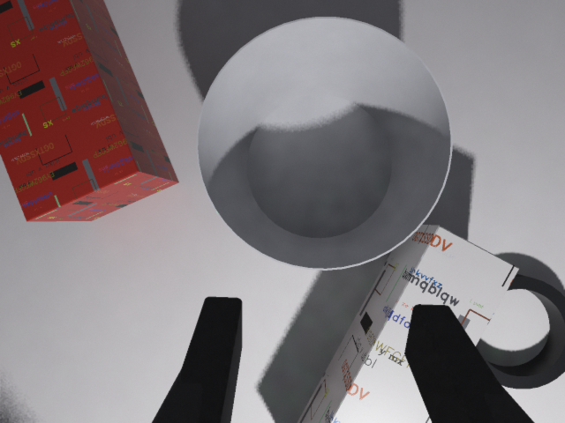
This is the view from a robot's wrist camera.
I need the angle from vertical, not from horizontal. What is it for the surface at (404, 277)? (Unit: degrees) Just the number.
0
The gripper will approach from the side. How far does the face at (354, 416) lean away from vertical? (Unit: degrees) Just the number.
90
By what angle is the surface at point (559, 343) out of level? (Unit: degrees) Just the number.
90
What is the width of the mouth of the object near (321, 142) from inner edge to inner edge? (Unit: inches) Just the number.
6.6
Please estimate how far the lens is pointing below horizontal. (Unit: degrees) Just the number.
86
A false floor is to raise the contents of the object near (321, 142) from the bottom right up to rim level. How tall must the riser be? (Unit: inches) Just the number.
4.6
